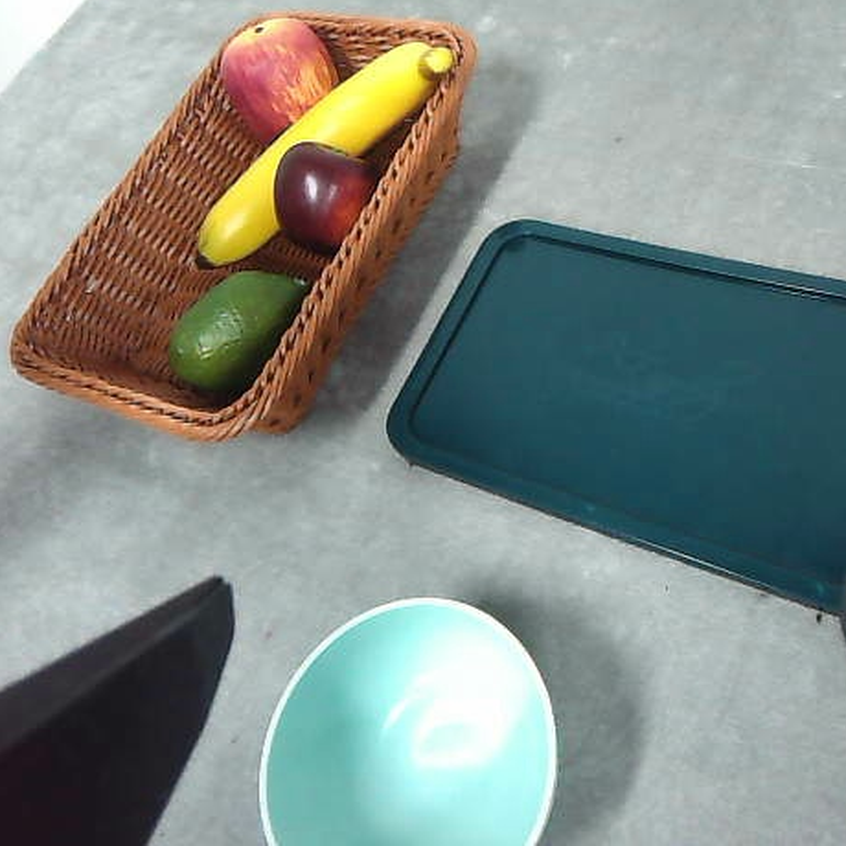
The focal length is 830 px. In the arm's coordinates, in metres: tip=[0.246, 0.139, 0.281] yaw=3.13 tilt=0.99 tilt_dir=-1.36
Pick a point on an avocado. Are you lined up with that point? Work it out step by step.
Avocado: pixel (232, 328)
Going straight down, the gripper lands at: (736, 822)
Error right in the image: about -0.227 m
Error up in the image: about 0.232 m
Image right, in the arm's axes = (cos(yaw), sin(yaw)) = (cos(3.13), sin(3.13)) = (-1.000, 0.012)
Image up, in the arm's axes = (-sin(yaw), cos(yaw)) = (-0.012, -1.000)
Move = error right * image right + error up * image up = -0.227 * (-1.000, 0.012) + 0.232 * (-0.012, -1.000) = (0.224, -0.235) m
Target = tip + move = (0.246, 0.139) + (0.224, -0.235) = (0.470, -0.096) m
Length of the move = sqrt(0.224^2 + (-0.235)^2) = 0.325 m
Lined up (within 0.02 m)? 0.325 >= 0.02, so no
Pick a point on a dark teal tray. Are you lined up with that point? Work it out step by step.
Dark teal tray: pixel (679, 407)
Going straight down, the gripper lands at: (736, 822)
Error right in the image: about -0.003 m
Error up in the image: about 0.184 m
Image right, in the arm's axes = (cos(yaw), sin(yaw)) = (cos(3.13), sin(3.13)) = (-1.000, 0.012)
Image up, in the arm's axes = (-sin(yaw), cos(yaw)) = (-0.012, -1.000)
Move = error right * image right + error up * image up = -0.003 * (-1.000, 0.012) + 0.184 * (-0.012, -1.000) = (0.001, -0.184) m
Target = tip + move = (0.246, 0.139) + (0.001, -0.184) = (0.247, -0.045) m
Length of the move = sqrt(0.001^2 + (-0.184)^2) = 0.184 m
Lined up (within 0.02 m)? 0.184 >= 0.02, so no
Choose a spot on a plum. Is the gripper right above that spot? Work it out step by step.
Plum: pixel (322, 192)
Going straight down, the gripper lands at: (736, 822)
Error right in the image: about -0.180 m
Error up in the image: about 0.309 m
Image right, in the arm's axes = (cos(yaw), sin(yaw)) = (cos(3.13), sin(3.13)) = (-1.000, 0.012)
Image up, in the arm's axes = (-sin(yaw), cos(yaw)) = (-0.012, -1.000)
Move = error right * image right + error up * image up = -0.180 * (-1.000, 0.012) + 0.309 * (-0.012, -1.000) = (0.176, -0.311) m
Target = tip + move = (0.246, 0.139) + (0.176, -0.311) = (0.422, -0.172) m
Length of the move = sqrt(0.176^2 + (-0.311)^2) = 0.357 m
Lined up (within 0.02 m)? 0.357 >= 0.02, so no
